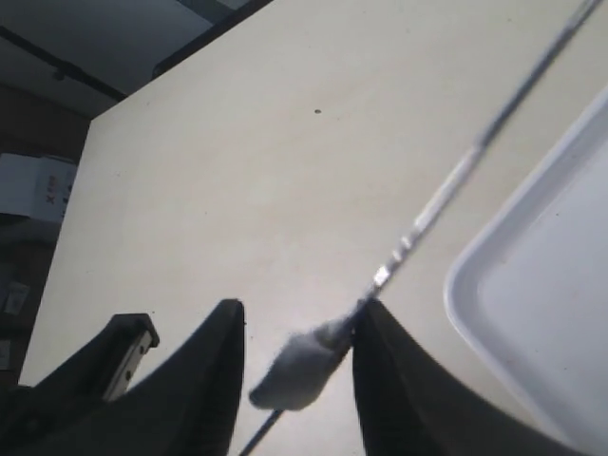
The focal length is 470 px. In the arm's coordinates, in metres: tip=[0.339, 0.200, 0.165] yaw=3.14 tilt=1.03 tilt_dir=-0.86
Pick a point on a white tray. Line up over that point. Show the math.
White tray: pixel (526, 289)
Spot straight below the gripper: (559, 358)
Offset right in the image ≈ -0.011 m
Offset up in the image ≈ 0.036 m
Image right, in the arm's axes = (cos(yaw), sin(yaw)) = (cos(3.14), sin(3.14)) = (-1.000, 0.002)
Image up, in the arm's axes = (-sin(yaw), cos(yaw)) = (-0.002, -1.000)
Move = offset right × image right + offset up × image up = -0.011 × (-1.000, 0.002) + 0.036 × (-0.002, -1.000) = (0.011, -0.036) m
New position = tip + move = (0.339, 0.200) + (0.011, -0.036) = (0.350, 0.164) m
Distance to move = √(0.011² + (-0.036)²) = 0.038 m
Lined up to begin with (within 0.02 m)? 0.038 ≥ 0.02, so no
